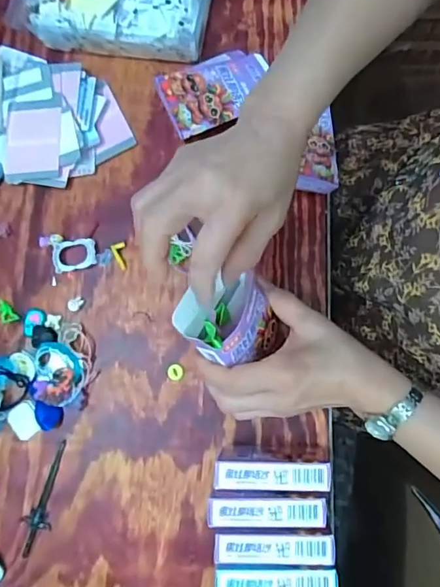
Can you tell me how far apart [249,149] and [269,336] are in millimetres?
155

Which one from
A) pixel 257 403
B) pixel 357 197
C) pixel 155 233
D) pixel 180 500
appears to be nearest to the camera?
pixel 155 233

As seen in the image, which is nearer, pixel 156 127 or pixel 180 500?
pixel 180 500

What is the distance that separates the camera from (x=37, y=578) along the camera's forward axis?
479 mm

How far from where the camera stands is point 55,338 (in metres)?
0.49

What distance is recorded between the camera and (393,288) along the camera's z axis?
0.43 metres

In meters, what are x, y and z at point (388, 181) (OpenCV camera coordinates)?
(0.181, -0.122, 0.480)

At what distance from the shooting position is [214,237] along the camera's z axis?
0.29 metres

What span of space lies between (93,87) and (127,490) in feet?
1.35

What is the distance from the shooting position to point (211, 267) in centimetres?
30.4

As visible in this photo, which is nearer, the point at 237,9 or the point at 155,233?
the point at 155,233

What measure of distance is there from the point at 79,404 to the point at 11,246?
181 mm

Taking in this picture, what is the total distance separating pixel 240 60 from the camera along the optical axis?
49.8cm

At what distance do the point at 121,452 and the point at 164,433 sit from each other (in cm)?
4.3

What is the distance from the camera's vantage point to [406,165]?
46.8cm

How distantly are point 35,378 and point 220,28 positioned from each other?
1.411ft

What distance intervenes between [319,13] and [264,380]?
0.867ft

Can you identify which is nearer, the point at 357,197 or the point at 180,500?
the point at 180,500

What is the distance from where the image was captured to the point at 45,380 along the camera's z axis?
1.610 feet

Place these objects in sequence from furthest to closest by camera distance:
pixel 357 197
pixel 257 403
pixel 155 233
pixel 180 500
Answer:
pixel 357 197 > pixel 180 500 > pixel 257 403 > pixel 155 233

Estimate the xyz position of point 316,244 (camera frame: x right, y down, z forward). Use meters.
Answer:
(0.100, -0.053, 0.471)

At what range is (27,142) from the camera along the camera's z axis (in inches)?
20.66

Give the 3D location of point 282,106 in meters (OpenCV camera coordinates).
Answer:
(0.044, -0.129, 0.311)
